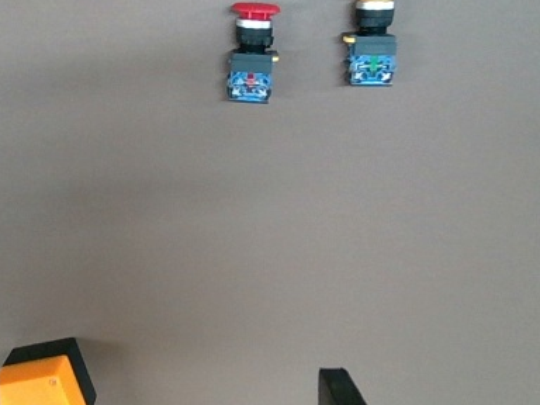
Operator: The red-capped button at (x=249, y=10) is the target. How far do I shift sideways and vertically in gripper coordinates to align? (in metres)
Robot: Right: 0.056 metres, up: 0.161 metres
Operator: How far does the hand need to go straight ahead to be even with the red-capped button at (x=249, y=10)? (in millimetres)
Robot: About 275 millimetres
